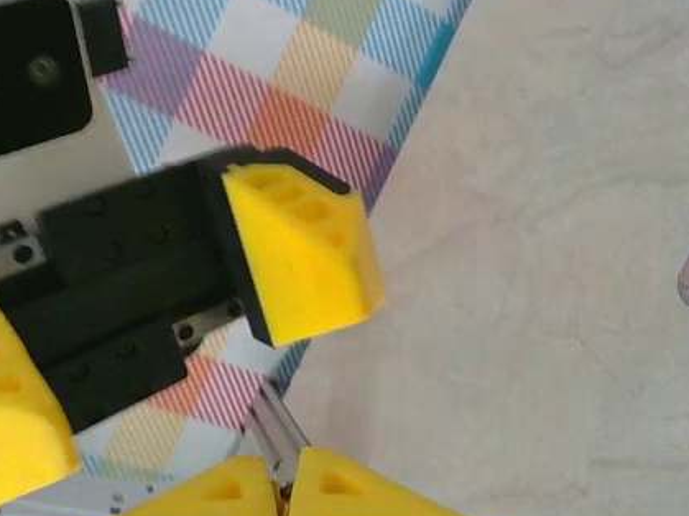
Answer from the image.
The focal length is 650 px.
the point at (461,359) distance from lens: 55.7 centimetres
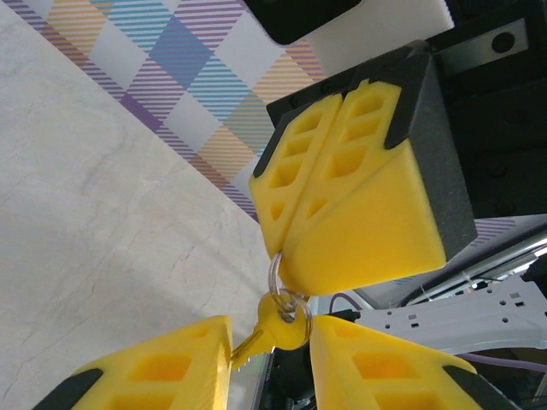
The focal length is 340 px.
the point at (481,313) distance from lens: 35.6 centimetres
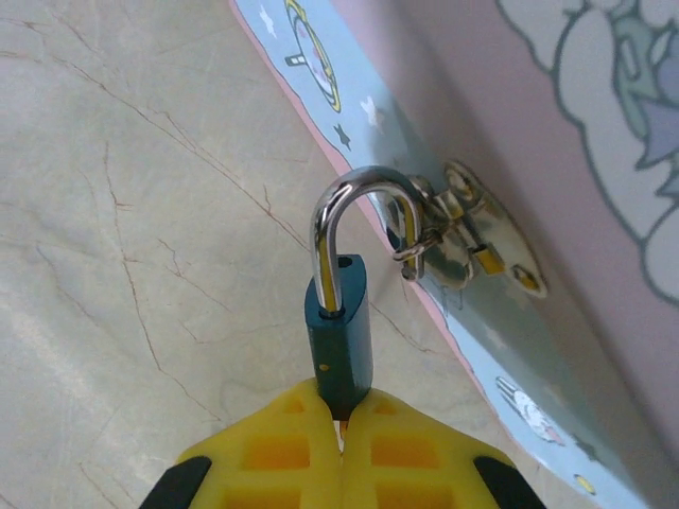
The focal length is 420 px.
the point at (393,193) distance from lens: 6.7 centimetres
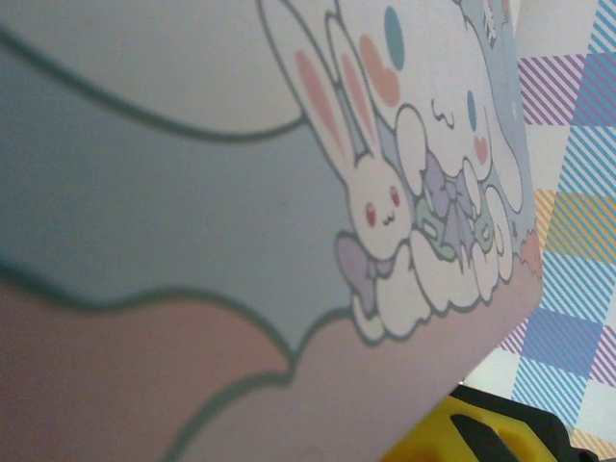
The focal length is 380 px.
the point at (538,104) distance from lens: 51.7 centimetres
